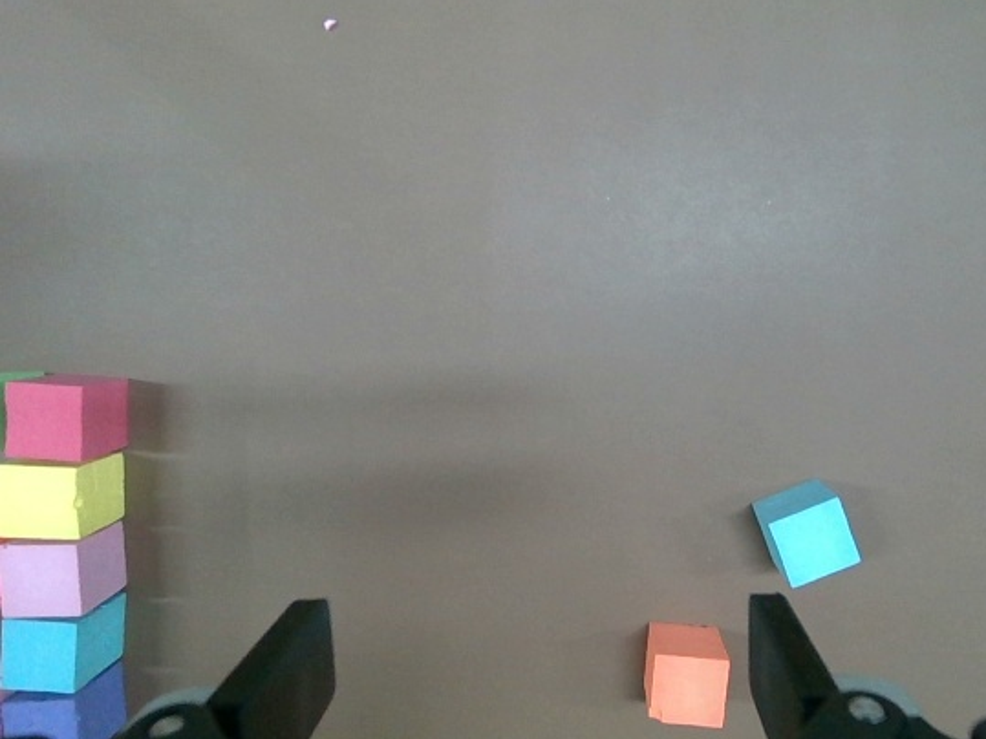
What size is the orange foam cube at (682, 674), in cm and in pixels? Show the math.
Physical size ~ 6.6 cm
Endpoints: (646, 671), (727, 678)
Apparent size = sqrt((727 - 646)**2 + (678 - 671)**2) = 81 px
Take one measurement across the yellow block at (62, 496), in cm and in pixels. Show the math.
Physical size ~ 6.0 cm
Endpoints: (62, 465), (62, 538)
Apparent size = 538 - 465 = 73 px
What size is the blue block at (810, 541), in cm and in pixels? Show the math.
Physical size ~ 7.4 cm
Endpoints: (790, 490), (824, 574)
Apparent size = sqrt((824 - 790)**2 + (574 - 490)**2) = 91 px
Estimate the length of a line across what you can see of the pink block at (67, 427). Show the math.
Physical size ~ 6.8 cm
Endpoints: (67, 375), (67, 461)
Apparent size = 461 - 375 = 86 px
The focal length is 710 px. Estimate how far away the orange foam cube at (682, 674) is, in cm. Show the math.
Depth = focal length * physical size / apparent size = 710 * 6.6 / 81 = 57.9 cm
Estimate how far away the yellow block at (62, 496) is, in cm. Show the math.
Depth = focal length * physical size / apparent size = 710 * 6.0 / 73 = 58.4 cm
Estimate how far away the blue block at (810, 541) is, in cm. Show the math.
Depth = focal length * physical size / apparent size = 710 * 7.4 / 91 = 57.7 cm
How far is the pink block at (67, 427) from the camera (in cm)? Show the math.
Depth = focal length * physical size / apparent size = 710 * 6.8 / 86 = 56.1 cm
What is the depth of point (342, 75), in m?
0.58
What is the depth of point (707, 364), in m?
0.61
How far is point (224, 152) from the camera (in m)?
0.59
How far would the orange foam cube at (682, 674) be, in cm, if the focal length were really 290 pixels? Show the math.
Depth = focal length * physical size / apparent size = 290 * 6.6 / 81 = 23.6 cm
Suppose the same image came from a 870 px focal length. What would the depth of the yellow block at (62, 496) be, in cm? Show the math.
Depth = focal length * physical size / apparent size = 870 * 6.0 / 73 = 71.5 cm
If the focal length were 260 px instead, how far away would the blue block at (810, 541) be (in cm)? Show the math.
Depth = focal length * physical size / apparent size = 260 * 7.4 / 91 = 21.1 cm
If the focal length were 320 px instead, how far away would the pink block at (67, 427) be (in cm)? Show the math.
Depth = focal length * physical size / apparent size = 320 * 6.8 / 86 = 25.3 cm
